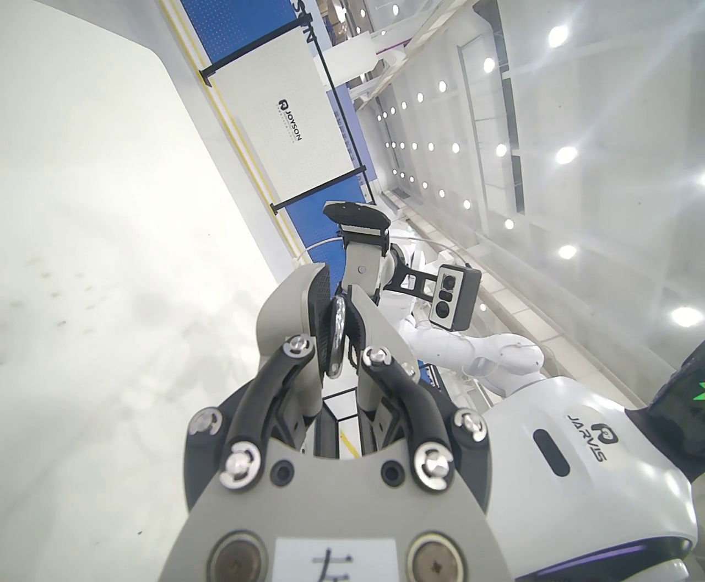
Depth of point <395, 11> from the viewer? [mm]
7637 mm.
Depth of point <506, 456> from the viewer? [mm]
413 mm.
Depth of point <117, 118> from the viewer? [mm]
327 mm.
